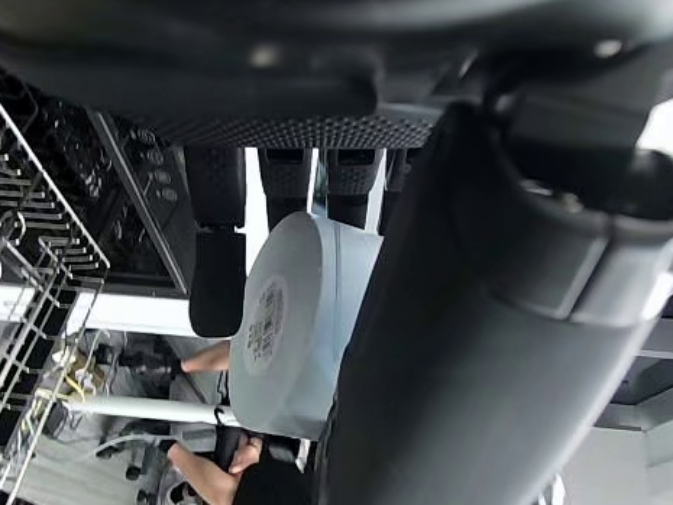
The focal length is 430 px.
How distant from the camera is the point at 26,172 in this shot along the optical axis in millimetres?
460

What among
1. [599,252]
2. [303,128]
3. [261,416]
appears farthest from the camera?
[261,416]

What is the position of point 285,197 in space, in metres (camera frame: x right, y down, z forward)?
(-0.017, -0.018, 0.140)

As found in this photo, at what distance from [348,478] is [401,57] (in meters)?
0.054

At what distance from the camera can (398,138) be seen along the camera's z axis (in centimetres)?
8.6

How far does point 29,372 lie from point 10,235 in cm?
17.5

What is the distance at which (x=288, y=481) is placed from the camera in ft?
0.335

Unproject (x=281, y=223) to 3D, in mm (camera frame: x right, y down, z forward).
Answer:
(-17, -9, 134)

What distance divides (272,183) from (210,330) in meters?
0.051

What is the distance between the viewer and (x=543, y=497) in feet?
0.295

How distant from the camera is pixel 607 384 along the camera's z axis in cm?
4.9

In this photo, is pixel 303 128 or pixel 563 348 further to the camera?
pixel 303 128

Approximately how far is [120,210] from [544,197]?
0.607 metres

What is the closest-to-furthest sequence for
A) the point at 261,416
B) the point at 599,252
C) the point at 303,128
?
1. the point at 599,252
2. the point at 303,128
3. the point at 261,416

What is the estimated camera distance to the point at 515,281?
0.042 m

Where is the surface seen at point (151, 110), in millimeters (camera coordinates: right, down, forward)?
(-25, -19, 57)

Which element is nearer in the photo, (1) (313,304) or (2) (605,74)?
(2) (605,74)

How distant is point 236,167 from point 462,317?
96 millimetres

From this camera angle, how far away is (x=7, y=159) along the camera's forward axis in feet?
1.449

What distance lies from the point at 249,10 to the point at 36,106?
20.45 inches

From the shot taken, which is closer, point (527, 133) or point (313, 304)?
point (527, 133)

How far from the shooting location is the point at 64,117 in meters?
0.463

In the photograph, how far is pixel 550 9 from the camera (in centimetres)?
4.0
